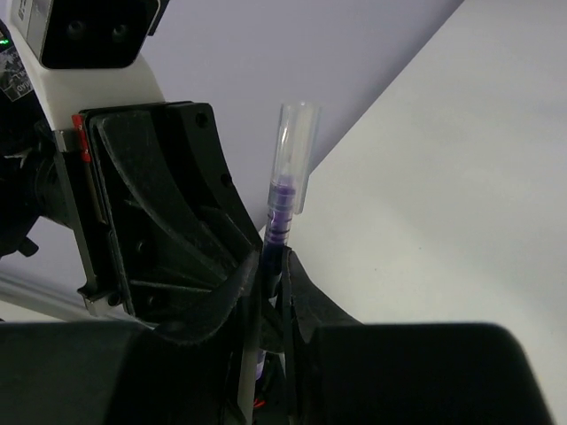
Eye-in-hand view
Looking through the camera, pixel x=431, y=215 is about 38 cm away.
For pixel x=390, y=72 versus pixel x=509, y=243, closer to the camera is pixel x=509, y=243.
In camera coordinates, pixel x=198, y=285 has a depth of 15 cm.
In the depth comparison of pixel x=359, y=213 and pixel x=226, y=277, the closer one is pixel x=226, y=277.
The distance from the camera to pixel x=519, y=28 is 42 cm.
